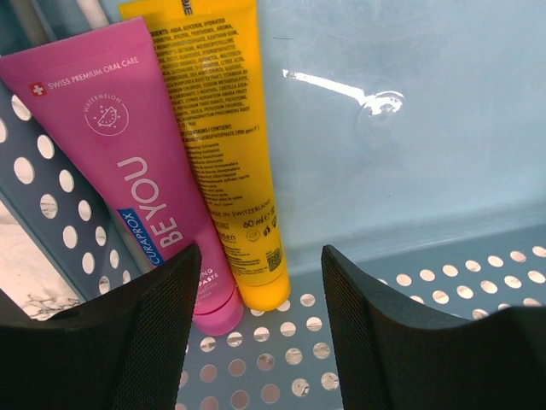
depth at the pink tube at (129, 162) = 11.4 centimeters
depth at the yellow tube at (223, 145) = 12.5 centimeters
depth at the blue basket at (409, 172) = 17.7 centimeters
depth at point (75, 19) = 11.1 centimeters
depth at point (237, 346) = 17.4 centimeters
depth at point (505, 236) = 21.8 centimeters
